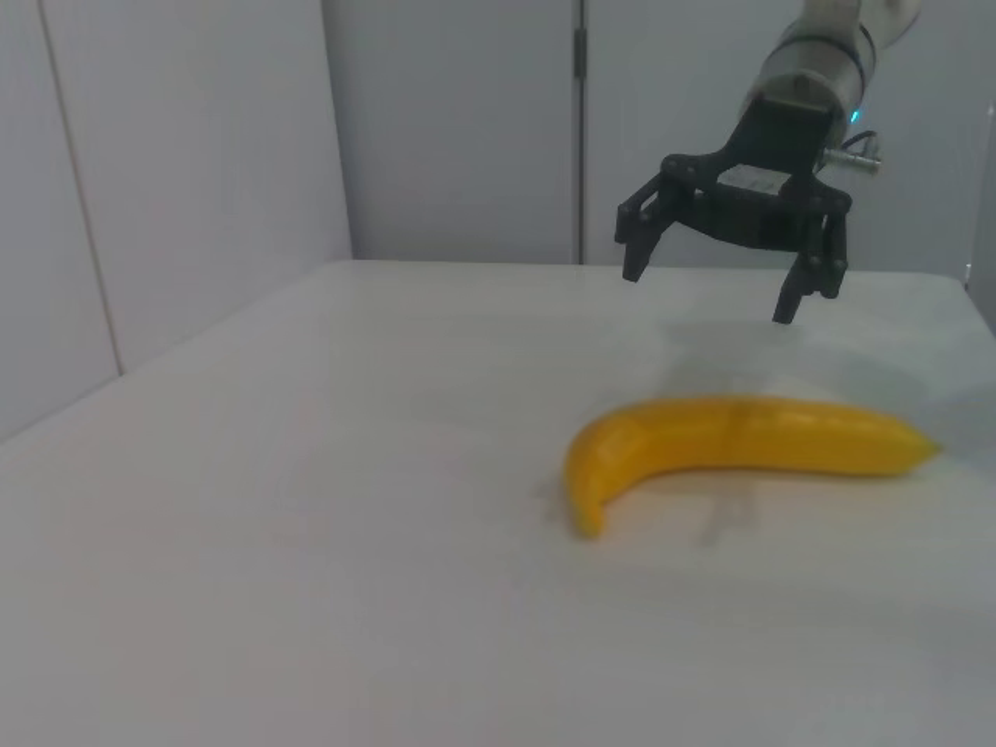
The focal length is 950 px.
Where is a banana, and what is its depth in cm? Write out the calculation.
Location: (645, 439)
Edge pixels: (565, 481), (885, 415)
Span in pixels = sqrt((885 - 565)^2 + (481 - 415)^2) = 327 px
True span: about 16.6 cm
Depth = focal length * true span / span in pixels = 950 * 16.6 / 327 = 48.2 cm
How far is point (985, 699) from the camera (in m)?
0.327
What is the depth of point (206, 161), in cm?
76.1
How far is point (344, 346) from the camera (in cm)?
71.3
